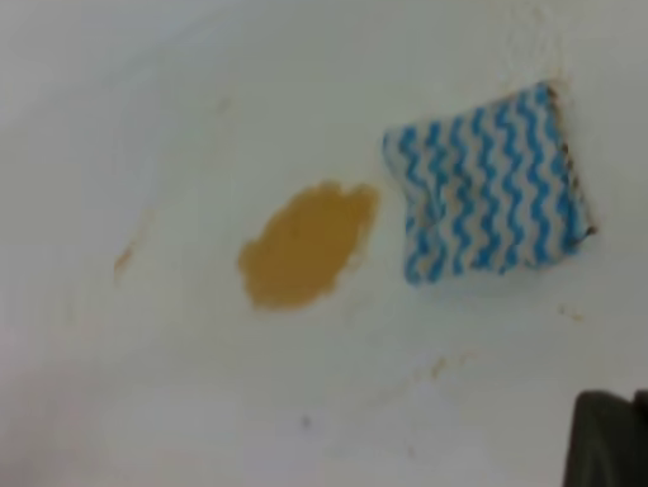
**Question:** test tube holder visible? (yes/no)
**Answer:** No

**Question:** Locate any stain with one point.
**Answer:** 306,245

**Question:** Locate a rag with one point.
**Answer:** 492,189

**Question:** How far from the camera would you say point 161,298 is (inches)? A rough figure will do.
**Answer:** About 20 inches

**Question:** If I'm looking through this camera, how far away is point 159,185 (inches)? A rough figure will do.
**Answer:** About 22 inches

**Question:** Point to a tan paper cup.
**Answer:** I can't answer that: there isn't a tan paper cup in the photo.

